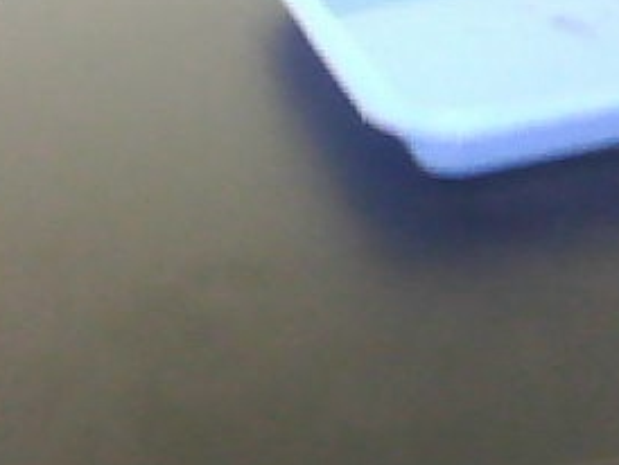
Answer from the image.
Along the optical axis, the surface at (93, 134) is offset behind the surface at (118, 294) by 4 inches.
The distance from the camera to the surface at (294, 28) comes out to 21 inches.
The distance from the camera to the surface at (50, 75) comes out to 20 inches.
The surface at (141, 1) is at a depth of 23 inches.
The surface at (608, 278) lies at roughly 14 inches from the camera.
